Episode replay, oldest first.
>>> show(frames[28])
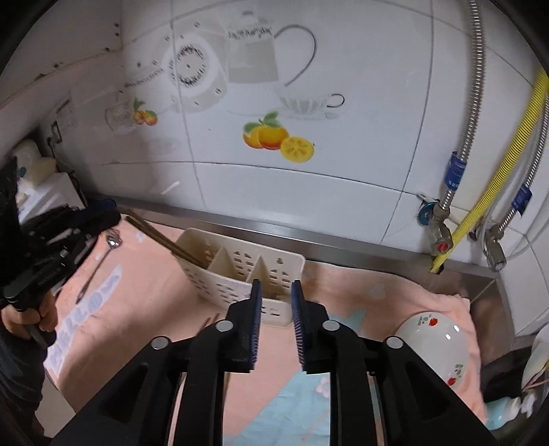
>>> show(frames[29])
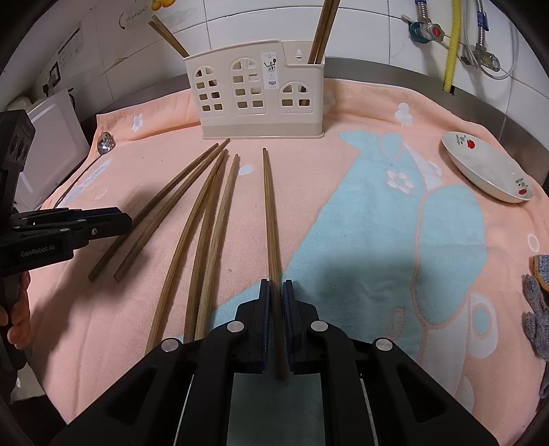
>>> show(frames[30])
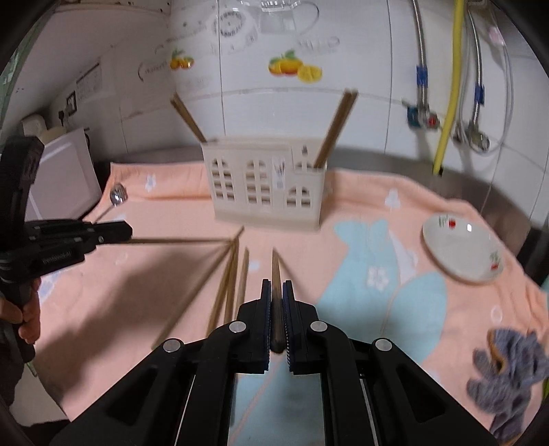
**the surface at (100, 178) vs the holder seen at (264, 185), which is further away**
The surface at (100, 178)

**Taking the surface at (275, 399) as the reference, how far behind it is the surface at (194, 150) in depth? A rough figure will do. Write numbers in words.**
Two hundred sixty-four millimetres

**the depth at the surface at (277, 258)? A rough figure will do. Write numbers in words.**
Two hundred ninety-five millimetres

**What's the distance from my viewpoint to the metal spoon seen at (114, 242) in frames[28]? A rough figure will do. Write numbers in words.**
Four hundred eighty-four millimetres

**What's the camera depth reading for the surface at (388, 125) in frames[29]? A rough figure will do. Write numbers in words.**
Two hundred ninety-four millimetres

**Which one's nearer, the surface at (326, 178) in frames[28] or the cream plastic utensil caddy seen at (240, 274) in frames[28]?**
The surface at (326, 178) in frames[28]

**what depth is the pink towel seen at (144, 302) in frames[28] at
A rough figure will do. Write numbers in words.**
Three hundred seventy-eight millimetres

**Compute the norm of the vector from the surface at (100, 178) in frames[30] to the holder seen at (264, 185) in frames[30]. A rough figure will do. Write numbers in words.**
Five hundred ninety-three millimetres

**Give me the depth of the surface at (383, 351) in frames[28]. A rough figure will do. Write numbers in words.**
Sixty-two millimetres

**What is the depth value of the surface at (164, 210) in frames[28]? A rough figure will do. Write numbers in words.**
Four hundred sixteen millimetres

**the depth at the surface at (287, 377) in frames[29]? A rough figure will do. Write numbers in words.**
Ninety-three millimetres

